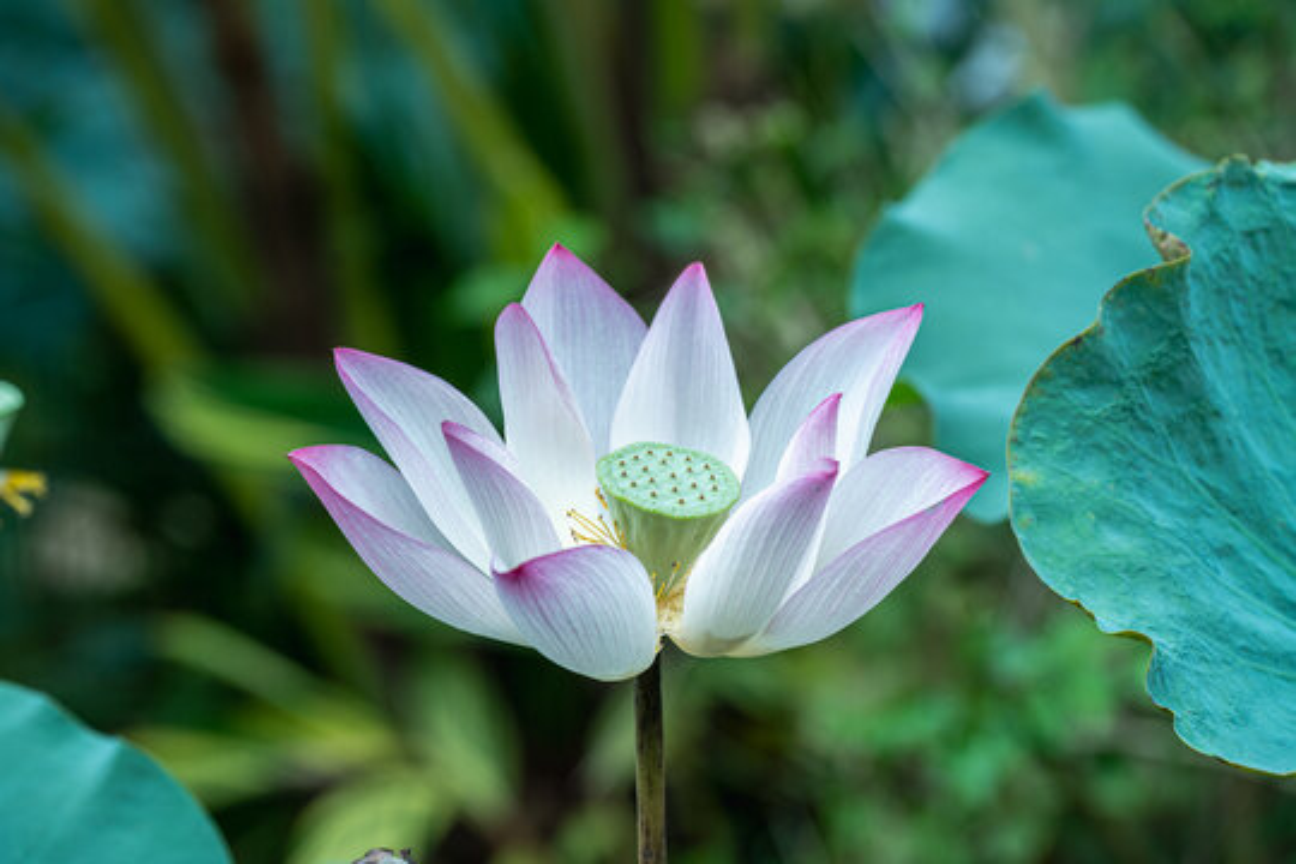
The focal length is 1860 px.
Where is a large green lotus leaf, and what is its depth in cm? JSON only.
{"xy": [1011, 258], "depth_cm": 78.4}
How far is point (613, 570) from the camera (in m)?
0.49
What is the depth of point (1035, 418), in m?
0.58
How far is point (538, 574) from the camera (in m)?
0.49
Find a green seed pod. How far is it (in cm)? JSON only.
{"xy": [666, 505], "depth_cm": 53.5}
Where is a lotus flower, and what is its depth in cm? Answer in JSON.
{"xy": [642, 483], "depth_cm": 54.5}
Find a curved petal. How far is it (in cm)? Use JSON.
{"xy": [858, 577], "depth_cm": 50.1}
